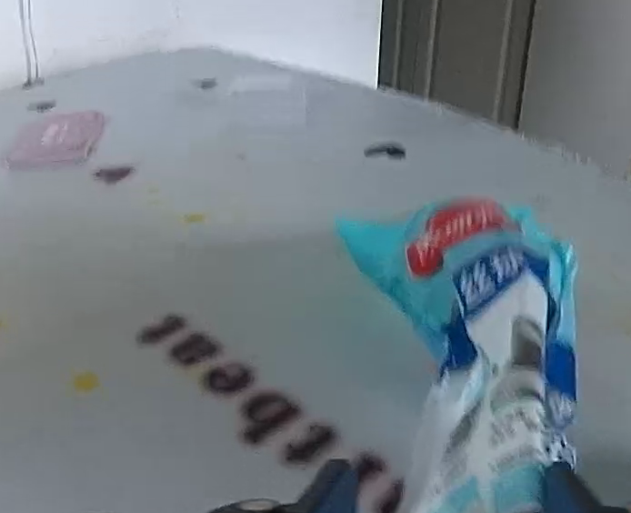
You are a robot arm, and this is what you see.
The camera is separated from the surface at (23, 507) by 0.213 m.
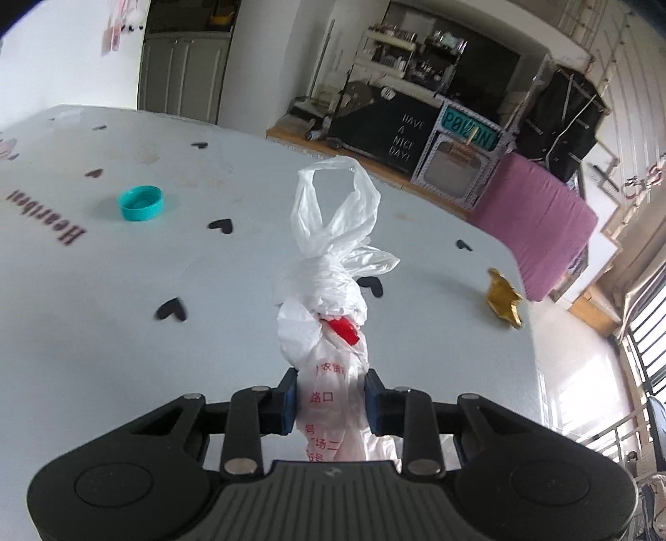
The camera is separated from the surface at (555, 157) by 1.272 m.
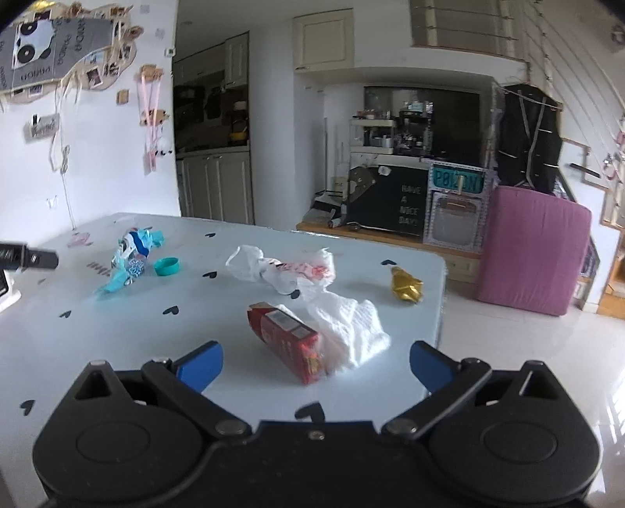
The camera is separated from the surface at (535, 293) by 1.478 m.
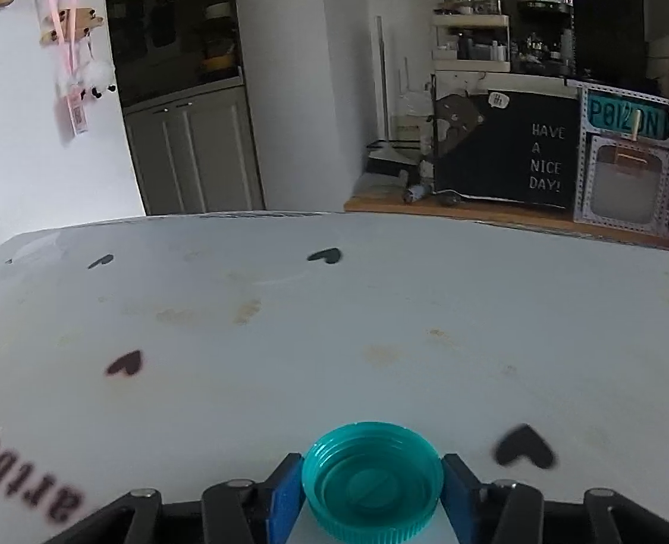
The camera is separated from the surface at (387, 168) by 2.122 m.
